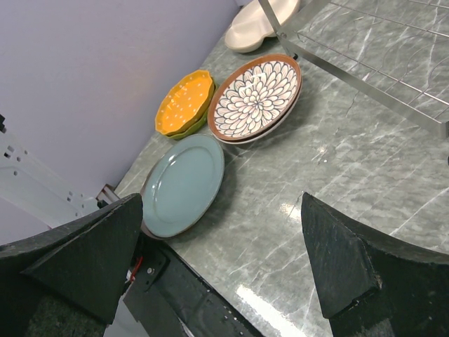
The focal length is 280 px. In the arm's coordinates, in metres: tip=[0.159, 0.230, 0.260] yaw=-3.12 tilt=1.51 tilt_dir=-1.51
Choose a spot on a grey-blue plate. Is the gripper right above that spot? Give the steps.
Grey-blue plate: at (183, 184)
Where the gripper would land: (351, 288)
Offset right in the picture ≈ -0.271 m
Offset up in the picture ≈ 0.224 m
Picture right, in the arm's axes = (cos(yaw), sin(yaw)) = (cos(-3.12), sin(-3.12)) = (-1.000, -0.022)
Picture up, in the arm's axes = (-sin(yaw), cos(yaw)) = (0.022, -1.000)
Move = offset right · picture right + offset up · picture up = -0.271 · (-1.000, -0.022) + 0.224 · (0.022, -1.000) = (0.276, -0.218) m
Goal = tip + move = (0.159, 0.230) + (0.276, -0.218) = (0.435, 0.012) m
Length of the move = √(0.276² + (-0.218)²) = 0.352 m
Lined up (within 0.02 m)? 0.352 ≥ 0.02, so no
